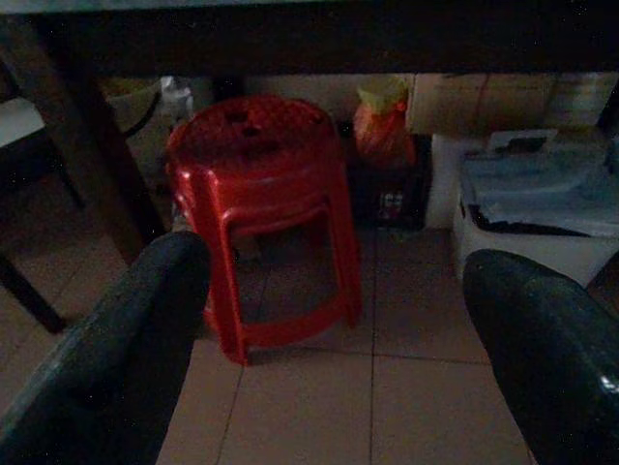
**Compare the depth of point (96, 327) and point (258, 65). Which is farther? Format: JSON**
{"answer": "point (258, 65)"}

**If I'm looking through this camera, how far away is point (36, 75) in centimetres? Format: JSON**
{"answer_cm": 46.4}

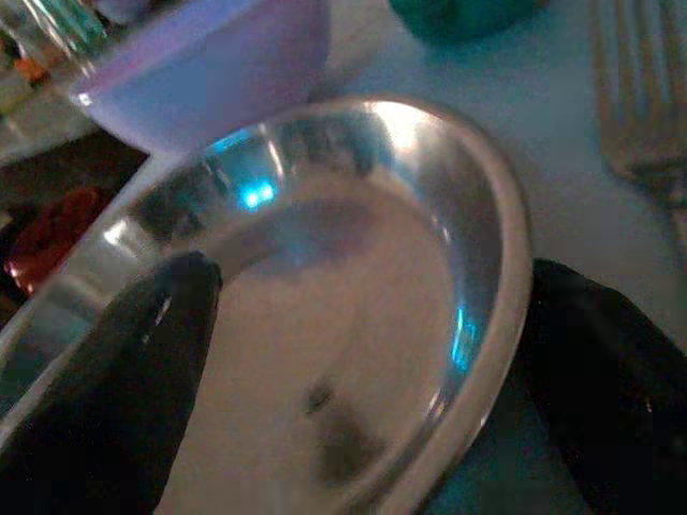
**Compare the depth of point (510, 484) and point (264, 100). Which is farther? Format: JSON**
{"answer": "point (264, 100)"}

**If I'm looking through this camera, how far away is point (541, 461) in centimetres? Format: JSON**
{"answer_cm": 7.5}

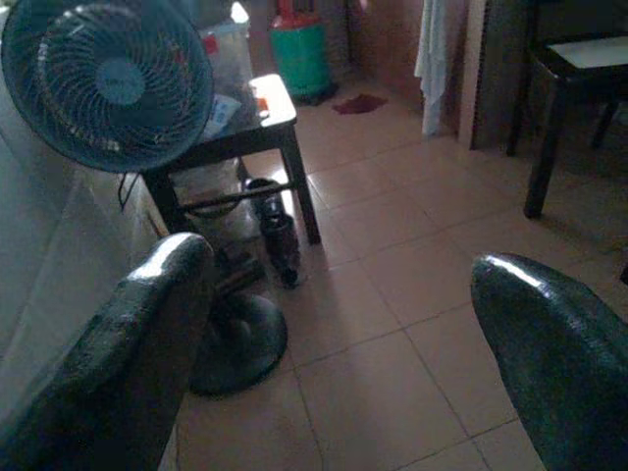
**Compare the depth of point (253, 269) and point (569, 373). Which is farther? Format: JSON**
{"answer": "point (253, 269)"}

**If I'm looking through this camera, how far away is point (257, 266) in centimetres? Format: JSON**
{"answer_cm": 115.5}

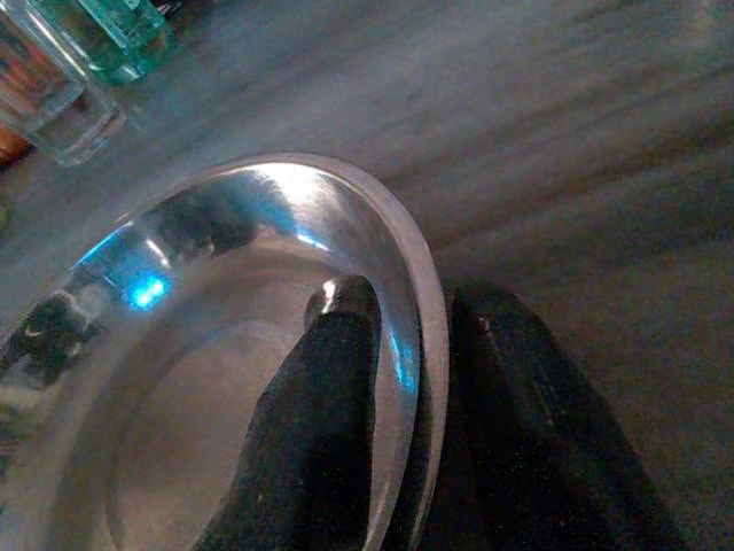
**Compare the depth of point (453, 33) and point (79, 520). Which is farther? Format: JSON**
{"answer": "point (453, 33)"}

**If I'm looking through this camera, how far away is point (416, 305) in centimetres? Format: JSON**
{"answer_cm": 9.2}

